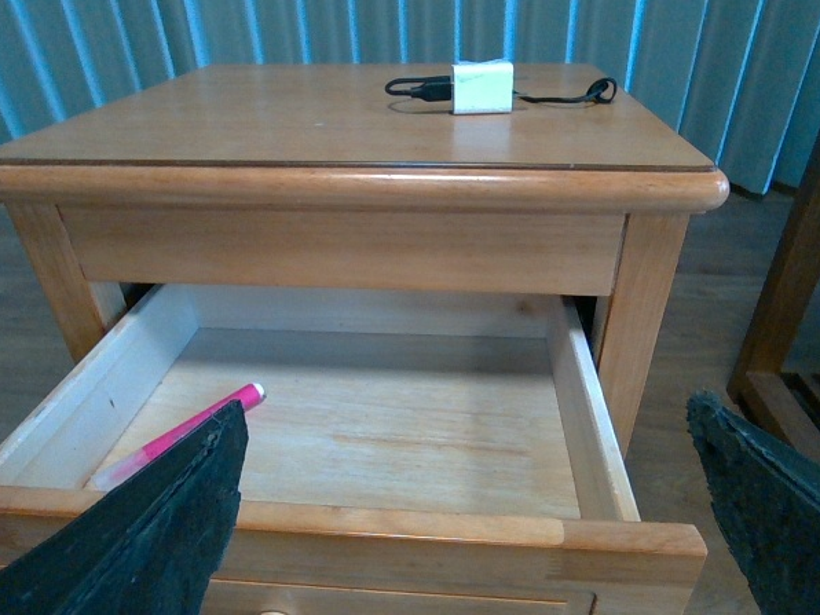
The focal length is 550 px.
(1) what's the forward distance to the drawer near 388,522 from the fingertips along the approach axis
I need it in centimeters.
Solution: 7.5 cm
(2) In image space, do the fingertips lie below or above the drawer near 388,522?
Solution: above
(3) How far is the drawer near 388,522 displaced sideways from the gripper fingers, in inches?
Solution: left 0.8 in
